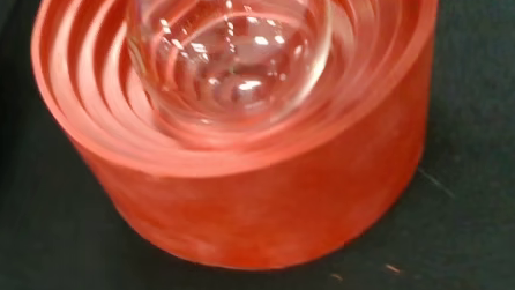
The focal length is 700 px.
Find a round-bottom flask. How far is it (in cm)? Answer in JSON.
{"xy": [228, 42], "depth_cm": 16.3}
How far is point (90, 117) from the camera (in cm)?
16.5
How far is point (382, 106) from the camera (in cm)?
14.4
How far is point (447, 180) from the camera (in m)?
0.182
